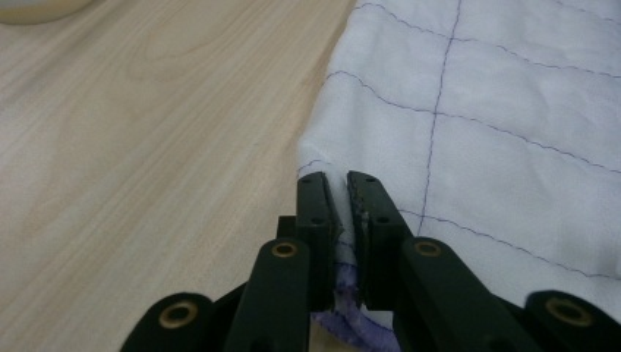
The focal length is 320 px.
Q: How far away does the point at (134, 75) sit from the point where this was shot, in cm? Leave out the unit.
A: 14.4
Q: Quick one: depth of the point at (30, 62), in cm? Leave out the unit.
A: 14.4
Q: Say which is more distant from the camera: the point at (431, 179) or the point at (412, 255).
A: point at (431, 179)
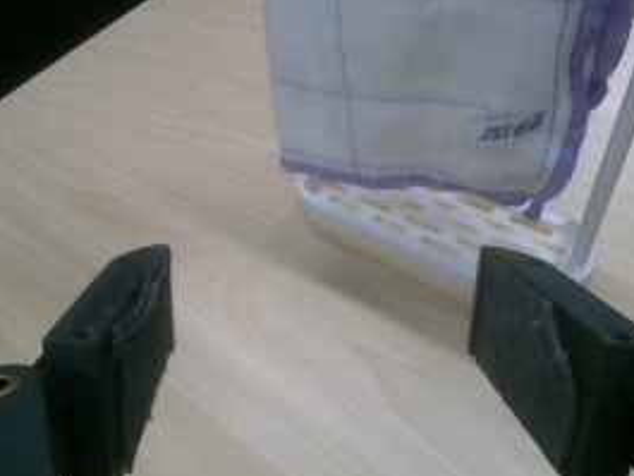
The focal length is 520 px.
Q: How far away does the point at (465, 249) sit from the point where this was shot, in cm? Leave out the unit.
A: 27.7
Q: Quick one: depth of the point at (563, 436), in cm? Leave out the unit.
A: 7.8
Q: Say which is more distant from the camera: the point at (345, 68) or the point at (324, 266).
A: point at (324, 266)
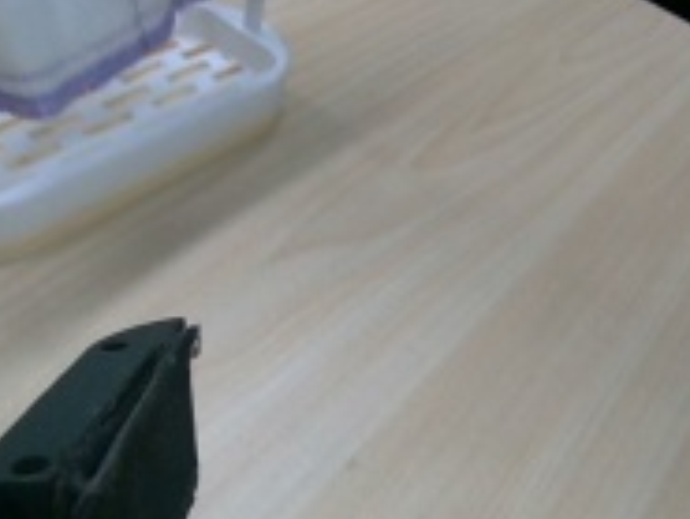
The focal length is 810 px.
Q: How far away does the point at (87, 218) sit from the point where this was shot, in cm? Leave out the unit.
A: 27.8
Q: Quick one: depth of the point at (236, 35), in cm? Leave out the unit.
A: 34.4
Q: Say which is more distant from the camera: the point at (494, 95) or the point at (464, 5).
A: point at (464, 5)
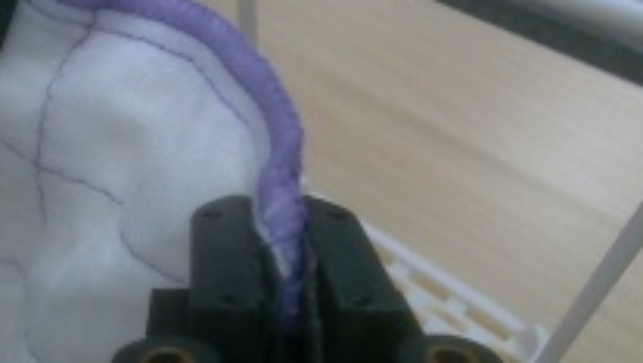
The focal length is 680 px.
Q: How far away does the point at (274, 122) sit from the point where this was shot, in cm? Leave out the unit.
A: 10.9
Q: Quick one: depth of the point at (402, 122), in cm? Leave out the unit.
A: 43.7
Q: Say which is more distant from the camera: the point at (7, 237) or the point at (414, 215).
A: point at (414, 215)
